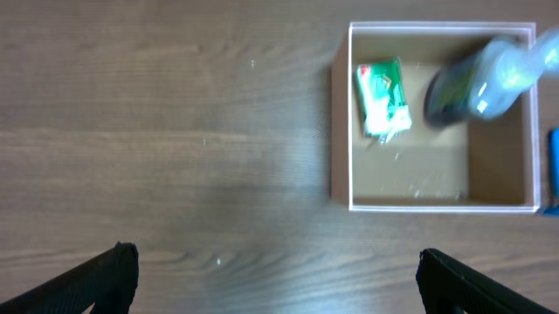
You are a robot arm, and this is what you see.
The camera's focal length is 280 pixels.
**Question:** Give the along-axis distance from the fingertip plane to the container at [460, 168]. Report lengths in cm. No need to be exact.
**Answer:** Around 26 centimetres.

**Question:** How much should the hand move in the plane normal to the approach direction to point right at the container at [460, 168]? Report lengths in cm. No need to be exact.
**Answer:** Right by 24 centimetres, down by 11 centimetres.

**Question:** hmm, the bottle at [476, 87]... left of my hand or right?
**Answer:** Right.

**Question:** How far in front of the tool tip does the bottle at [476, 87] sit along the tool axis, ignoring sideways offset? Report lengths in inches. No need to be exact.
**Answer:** Around 8 inches.

